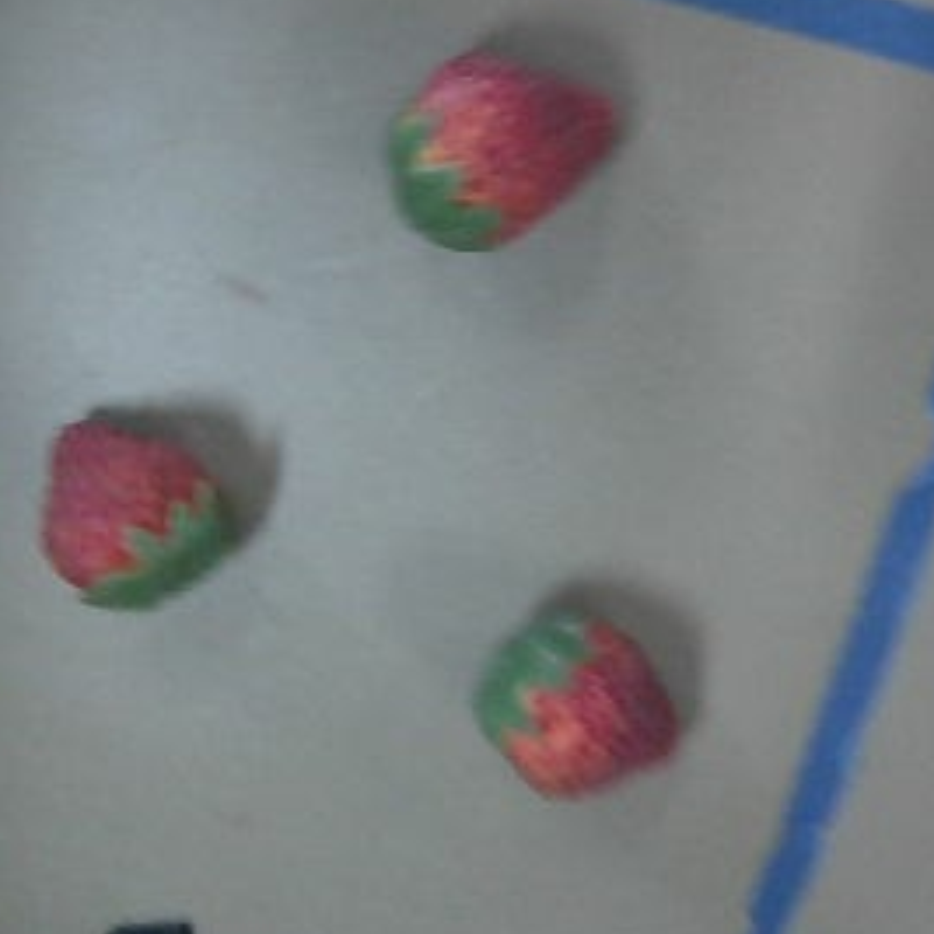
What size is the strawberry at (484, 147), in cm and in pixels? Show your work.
True span ≈ 3.2 cm
Endpoints: (411, 222), (554, 78)
Span in the image = √((554 − 411)² + (222 − 78)²) = 203 px
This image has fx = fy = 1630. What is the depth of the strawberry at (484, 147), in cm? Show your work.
Depth = focal length × true span ÷ span in the image = 1630 × 3.2 ÷ 203 = 25.7 cm
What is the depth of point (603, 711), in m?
0.280
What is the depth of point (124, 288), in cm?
29.5
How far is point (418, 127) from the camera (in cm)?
25.8
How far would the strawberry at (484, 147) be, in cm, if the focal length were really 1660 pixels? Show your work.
Depth = focal length × true span ÷ span in the image = 1660 × 3.2 ÷ 203 = 26.2 cm
